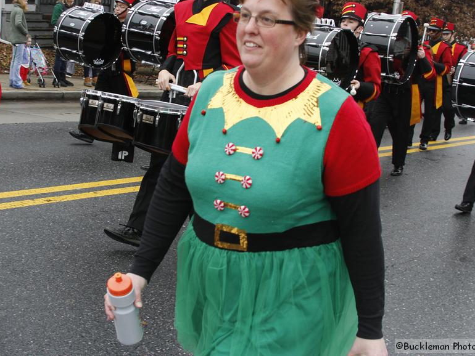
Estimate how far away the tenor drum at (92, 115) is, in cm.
514.1
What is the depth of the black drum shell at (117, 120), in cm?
498.0
